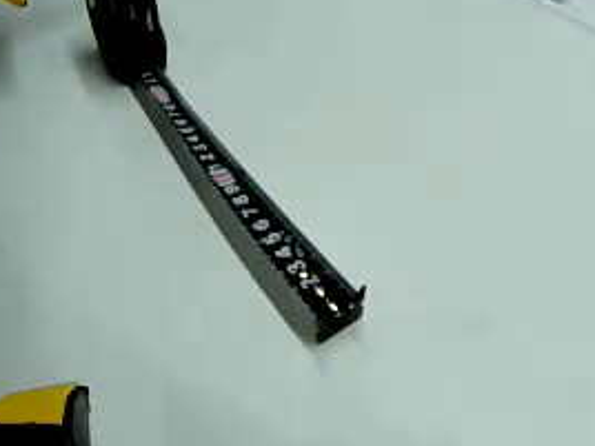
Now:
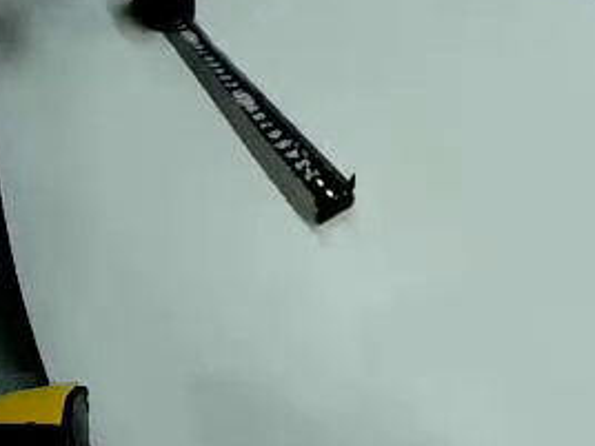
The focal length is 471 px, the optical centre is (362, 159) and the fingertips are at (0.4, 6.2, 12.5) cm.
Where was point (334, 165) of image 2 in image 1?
[336, 270]
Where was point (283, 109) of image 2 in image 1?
[266, 193]
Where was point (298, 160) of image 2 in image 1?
[291, 261]
